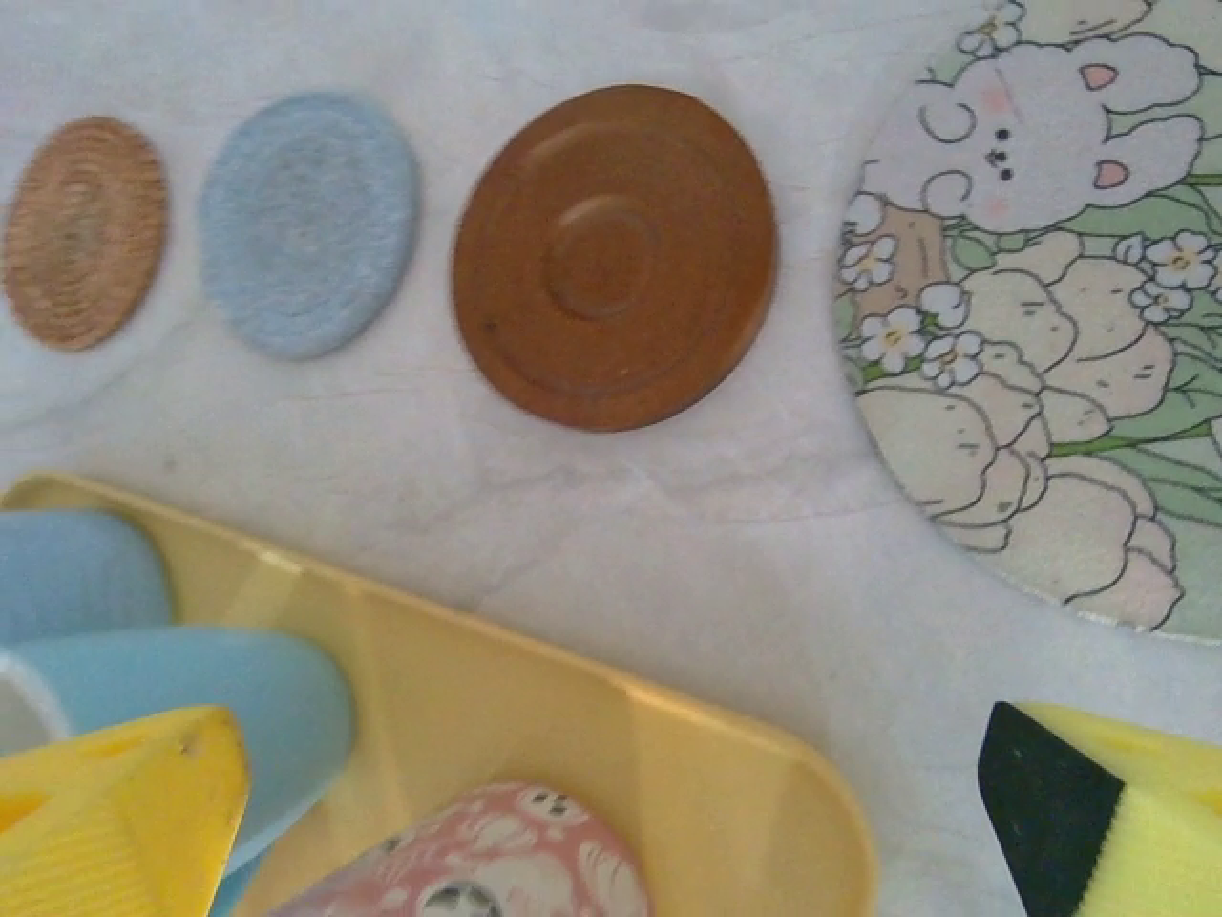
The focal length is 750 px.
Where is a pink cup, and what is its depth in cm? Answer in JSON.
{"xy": [516, 849], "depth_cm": 19.2}
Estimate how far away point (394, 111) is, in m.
0.28
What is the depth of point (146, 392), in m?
0.32
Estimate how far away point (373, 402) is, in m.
0.28
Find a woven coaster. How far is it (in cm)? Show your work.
Pixel: (86, 218)
Edge pixels: (57, 348), (114, 120)
Size in the image = sqrt((114 - 57)**2 + (348 - 120)**2) = 235 px
Actual size ~ 10.6 cm
Distance = focal length * actual size / size in the image = 750 * 10.6 / 235 = 33.8 cm
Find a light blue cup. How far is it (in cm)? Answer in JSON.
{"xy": [83, 572], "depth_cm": 27.4}
